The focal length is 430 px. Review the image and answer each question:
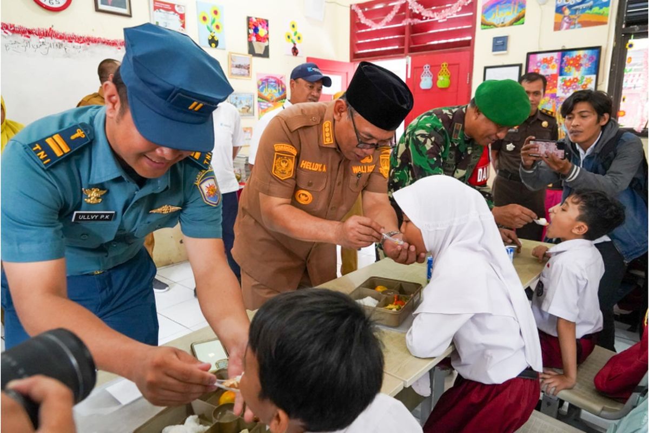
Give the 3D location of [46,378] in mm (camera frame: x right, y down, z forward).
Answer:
(-284, 165, 443)

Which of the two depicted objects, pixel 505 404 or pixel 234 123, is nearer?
pixel 505 404

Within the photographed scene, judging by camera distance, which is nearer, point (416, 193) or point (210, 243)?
point (210, 243)

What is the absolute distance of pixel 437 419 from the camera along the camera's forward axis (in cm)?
162

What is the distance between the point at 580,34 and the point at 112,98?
479cm

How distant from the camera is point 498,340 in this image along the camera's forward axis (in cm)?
150

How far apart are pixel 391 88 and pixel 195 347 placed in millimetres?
1195

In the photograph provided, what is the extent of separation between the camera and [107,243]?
131 centimetres

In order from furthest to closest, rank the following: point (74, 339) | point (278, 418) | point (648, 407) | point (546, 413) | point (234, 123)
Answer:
point (234, 123) > point (546, 413) > point (648, 407) > point (278, 418) > point (74, 339)

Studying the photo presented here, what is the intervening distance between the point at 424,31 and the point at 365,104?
460cm

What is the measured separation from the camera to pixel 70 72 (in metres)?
3.59

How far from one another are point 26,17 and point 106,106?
3.10 meters

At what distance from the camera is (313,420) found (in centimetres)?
94

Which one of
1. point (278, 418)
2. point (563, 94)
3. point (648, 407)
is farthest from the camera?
point (563, 94)

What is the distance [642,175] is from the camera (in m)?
2.60

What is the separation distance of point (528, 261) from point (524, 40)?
3358 millimetres

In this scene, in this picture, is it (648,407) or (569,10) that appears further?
(569,10)

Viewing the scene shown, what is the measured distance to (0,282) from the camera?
1.29 m

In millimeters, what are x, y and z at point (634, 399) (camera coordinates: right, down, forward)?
(1111, 657, 1554)

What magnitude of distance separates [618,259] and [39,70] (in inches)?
170

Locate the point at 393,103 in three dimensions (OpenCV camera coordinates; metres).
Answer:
(0.27, -0.44, 1.67)

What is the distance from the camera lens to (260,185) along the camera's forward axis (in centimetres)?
188

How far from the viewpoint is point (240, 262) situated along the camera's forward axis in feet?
6.91
